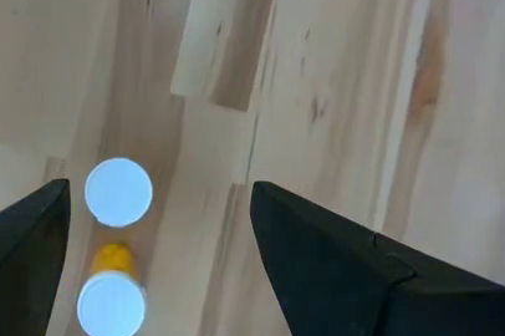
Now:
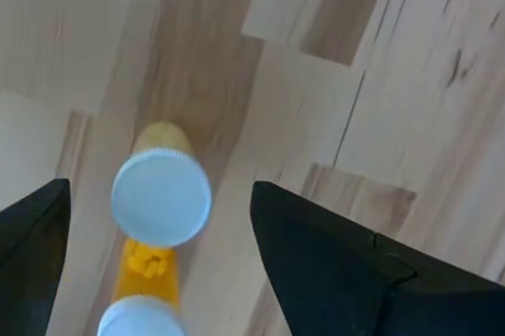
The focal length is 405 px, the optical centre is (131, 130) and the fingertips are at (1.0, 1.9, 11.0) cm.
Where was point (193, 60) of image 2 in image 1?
[137, 114]
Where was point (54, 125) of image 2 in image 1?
[33, 168]
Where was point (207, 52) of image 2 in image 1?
[146, 108]
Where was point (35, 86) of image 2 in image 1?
[18, 138]
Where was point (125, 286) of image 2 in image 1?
[100, 264]
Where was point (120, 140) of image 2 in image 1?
[85, 178]
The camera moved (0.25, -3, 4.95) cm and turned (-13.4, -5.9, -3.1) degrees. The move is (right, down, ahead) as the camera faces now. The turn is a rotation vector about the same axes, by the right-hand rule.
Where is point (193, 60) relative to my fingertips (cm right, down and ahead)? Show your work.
Match in image 1: (137, 114)
Lens distortion: small
Corrected for the turn = (137, 114) rotated by (13.4, 5.9, 3.1) degrees = (184, 17)
Disparity in y = 17 - 60 = -43 px
Pixels from centre = 17 - 130 = -113 px
Depth = (focal length · move down - pixels from centre · move ahead) / disparity = (405 · (-3) - (-113) · 4.95) / (-43) = (-1215 - (-559.35)) / (-43) = -655.65 / (-43) = 15.2 cm
Right of the camera = (x - centre x) · depth / focal length = (193 - 131) · 15.2 / 405 = 2.3 cm
Down from the camera = (y - centre y) · depth / focal length = (60 - 130) · 15.2 / 405 = -2.6 cm
Offset = (right, down, depth) - fingertips = (2.3, -2.6, 15.2) - (1.0, 1.9, 11.0) = (1.3, -4.5, 4.2) cm
Between the fingers? no
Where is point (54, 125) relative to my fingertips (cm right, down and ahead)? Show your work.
Match in image 1: (33, 168)
Lens distortion: small
Corrected for the turn = (33, 168) rotated by (13.4, 5.9, 3.1) degrees = (77, 69)
Disparity in y = 69 - 125 = -56 px
Pixels from centre = 69 - 130 = -61 px
Depth = (focal length · move down - pixels from centre · move ahead) / disparity = (405 · (-3) - (-61) · 4.95) / (-56) = (-1215 - (-301.95)) / (-56) = -913.05 / (-56) = 16.3 cm
Right of the camera = (x - centre x) · depth / focal length = (54 - 131) · 16.3 / 405 = -3.1 cm
Down from the camera = (y - centre y) · depth / focal length = (125 - 130) · 16.3 / 405 = -0.2 cm
Offset = (right, down, depth) - fingertips = (-3.1, -0.2, 16.3) - (1.0, 1.9, 11.0) = (-4.1, -2.1, 5.3) cm
Between the fingers? no
